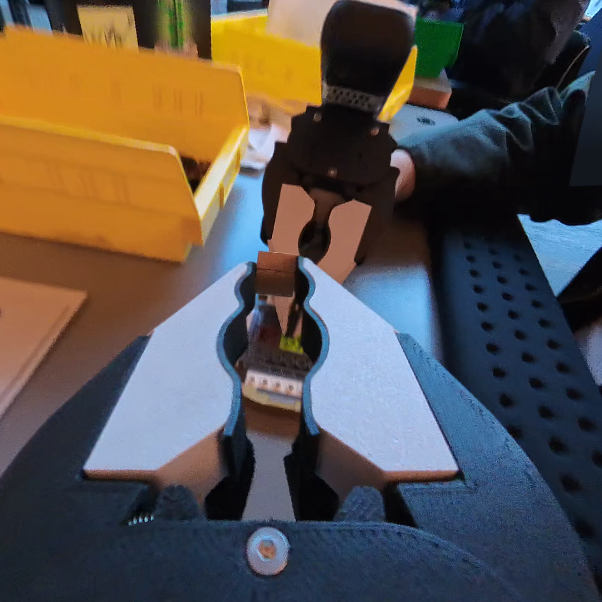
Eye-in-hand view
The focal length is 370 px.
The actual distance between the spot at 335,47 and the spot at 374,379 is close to 0.169m.
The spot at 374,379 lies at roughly 0.083m from the camera.
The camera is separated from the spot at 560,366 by 0.268m.
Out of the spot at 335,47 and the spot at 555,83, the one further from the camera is the spot at 555,83.
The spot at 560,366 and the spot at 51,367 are 0.338m apart.
